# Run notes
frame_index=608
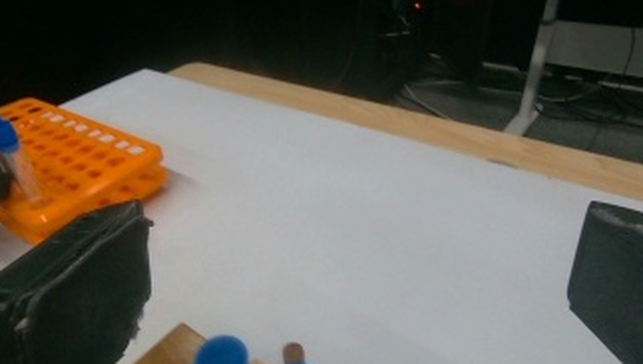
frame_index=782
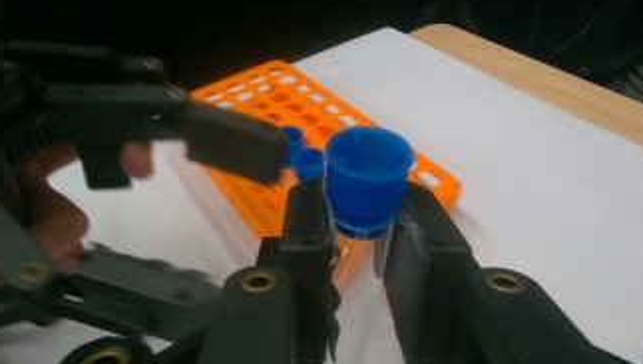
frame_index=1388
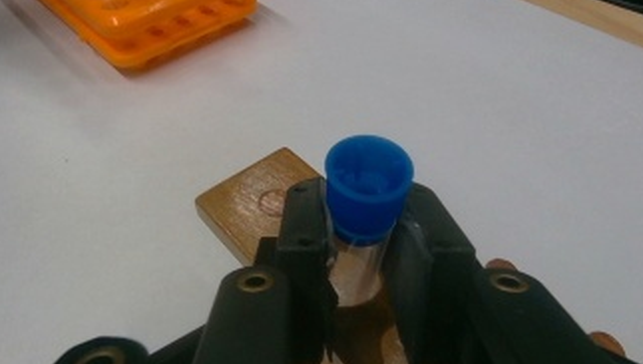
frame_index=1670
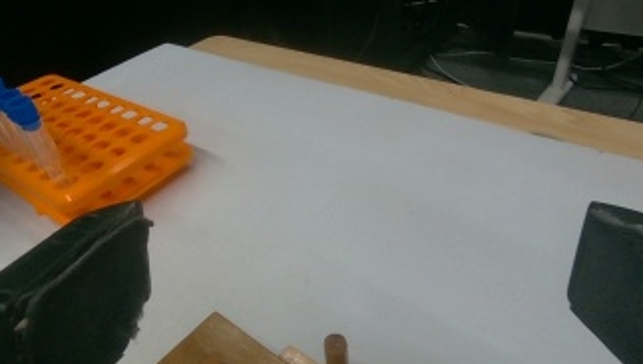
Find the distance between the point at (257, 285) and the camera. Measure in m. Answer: approx. 0.29 meters
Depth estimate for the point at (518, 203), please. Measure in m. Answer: approx. 0.33 meters
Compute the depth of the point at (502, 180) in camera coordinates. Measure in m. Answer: approx. 0.35 meters
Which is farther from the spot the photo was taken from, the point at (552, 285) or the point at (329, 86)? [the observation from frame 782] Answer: the point at (329, 86)
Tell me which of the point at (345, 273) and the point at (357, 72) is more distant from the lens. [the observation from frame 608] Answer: the point at (357, 72)
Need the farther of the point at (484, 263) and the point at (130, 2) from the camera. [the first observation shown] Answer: the point at (130, 2)
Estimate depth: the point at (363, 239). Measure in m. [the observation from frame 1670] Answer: approx. 0.31 meters
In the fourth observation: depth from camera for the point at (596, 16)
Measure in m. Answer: approx. 1.47 meters
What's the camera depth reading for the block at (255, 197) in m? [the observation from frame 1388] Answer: approx. 0.13 meters
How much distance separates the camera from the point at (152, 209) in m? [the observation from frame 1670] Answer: approx. 0.36 meters
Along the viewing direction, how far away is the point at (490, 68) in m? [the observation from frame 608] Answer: approx. 2.17 meters
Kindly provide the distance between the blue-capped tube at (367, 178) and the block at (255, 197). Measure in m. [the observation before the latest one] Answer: approx. 0.05 meters
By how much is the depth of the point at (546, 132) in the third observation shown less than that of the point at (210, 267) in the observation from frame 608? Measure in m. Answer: 0.06 meters
